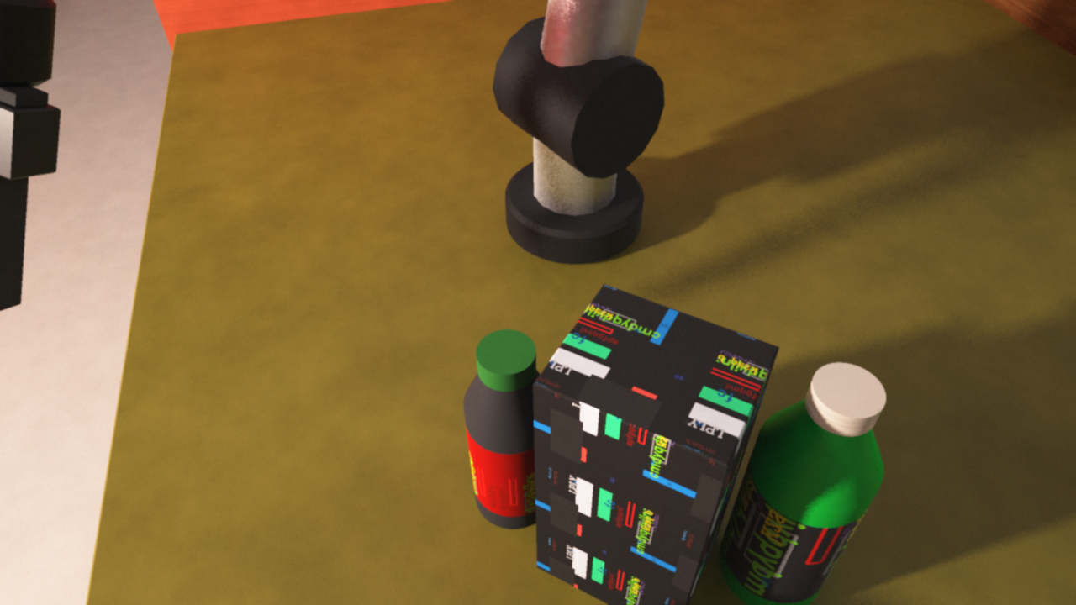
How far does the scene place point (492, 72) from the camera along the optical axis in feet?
2.781

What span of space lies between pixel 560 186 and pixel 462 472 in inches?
9.38

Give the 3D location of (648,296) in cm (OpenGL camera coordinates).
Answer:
(8.7, 0.5, -59.1)

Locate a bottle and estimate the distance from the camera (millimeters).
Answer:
(804,490), 335 millimeters

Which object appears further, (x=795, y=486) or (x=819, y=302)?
(x=819, y=302)

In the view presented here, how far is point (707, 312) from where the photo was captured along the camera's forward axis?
1.898 feet

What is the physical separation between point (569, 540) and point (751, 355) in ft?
0.469

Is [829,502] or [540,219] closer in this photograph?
[829,502]

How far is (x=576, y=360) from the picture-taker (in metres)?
0.323

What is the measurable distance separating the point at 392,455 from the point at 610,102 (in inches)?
11.10

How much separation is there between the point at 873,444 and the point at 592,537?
14.0cm

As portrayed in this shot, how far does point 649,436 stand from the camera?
11.72 inches

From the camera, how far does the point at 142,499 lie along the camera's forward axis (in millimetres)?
468

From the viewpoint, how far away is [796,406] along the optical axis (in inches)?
13.61

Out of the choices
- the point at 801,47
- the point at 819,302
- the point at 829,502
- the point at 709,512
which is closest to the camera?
the point at 709,512

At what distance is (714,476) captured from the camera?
293 millimetres

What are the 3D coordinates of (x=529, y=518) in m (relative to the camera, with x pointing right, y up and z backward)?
(-0.005, -0.129, -0.446)

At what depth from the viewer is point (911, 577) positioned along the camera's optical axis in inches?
16.85
